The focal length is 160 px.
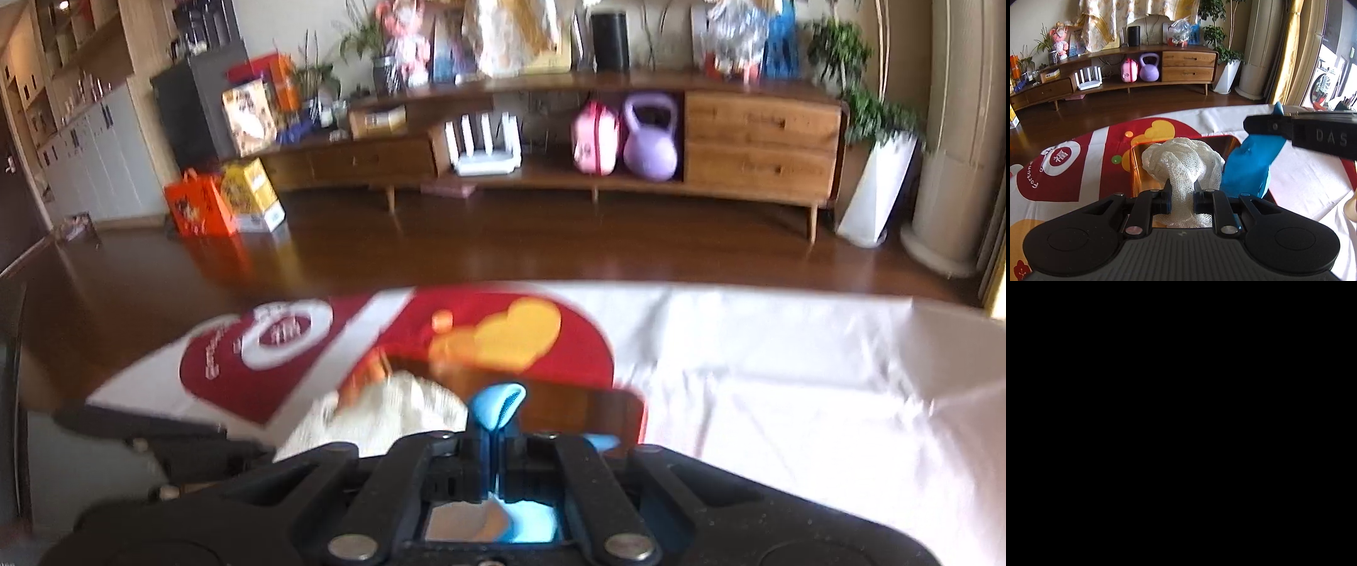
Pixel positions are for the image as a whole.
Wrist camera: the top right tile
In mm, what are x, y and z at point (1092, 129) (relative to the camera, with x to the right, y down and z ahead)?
(-674, -110, 1090)

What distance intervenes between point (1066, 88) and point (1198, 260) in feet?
5.18

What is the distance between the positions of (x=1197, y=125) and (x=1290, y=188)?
0.25 metres

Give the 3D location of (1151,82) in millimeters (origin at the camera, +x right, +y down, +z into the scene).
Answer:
(-263, -544, 1347)

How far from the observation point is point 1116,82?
133.5cm

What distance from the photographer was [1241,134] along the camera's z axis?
0.37m

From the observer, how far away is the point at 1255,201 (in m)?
0.09

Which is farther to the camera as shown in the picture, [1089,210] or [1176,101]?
[1176,101]

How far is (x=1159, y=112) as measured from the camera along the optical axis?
1.28 meters

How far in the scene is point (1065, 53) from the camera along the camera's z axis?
1085 mm

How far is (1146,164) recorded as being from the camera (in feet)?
0.49

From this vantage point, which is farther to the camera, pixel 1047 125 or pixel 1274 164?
pixel 1047 125

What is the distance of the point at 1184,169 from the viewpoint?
0.409ft

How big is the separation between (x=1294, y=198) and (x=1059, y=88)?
166.7cm

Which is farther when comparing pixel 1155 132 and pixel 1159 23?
pixel 1159 23

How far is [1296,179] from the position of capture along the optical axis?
0.908 feet

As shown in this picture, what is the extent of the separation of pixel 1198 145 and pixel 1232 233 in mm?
110

